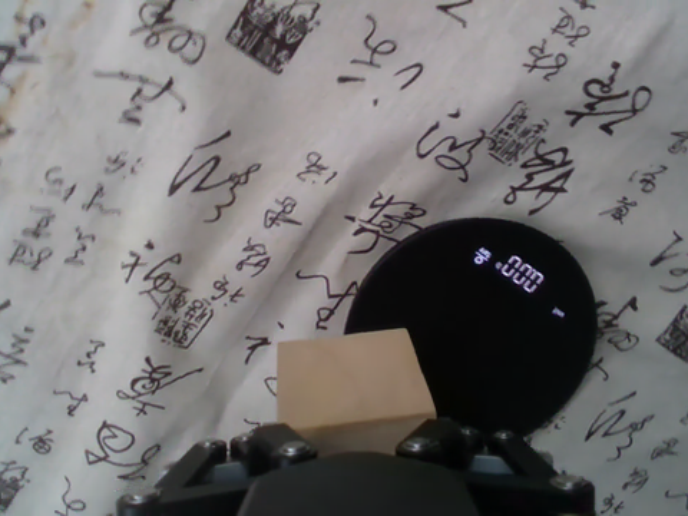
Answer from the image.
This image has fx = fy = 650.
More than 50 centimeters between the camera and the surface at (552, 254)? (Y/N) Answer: N
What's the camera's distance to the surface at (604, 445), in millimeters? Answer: Roughly 415 millimeters.
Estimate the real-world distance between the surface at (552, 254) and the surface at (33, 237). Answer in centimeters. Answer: Just about 26.8 centimeters.
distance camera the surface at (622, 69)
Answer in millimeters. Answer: Around 320 millimeters.
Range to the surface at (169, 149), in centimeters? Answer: Roughly 32.3 centimeters from the viewpoint.
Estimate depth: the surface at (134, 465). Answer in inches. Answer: Looks like 14.6 inches.
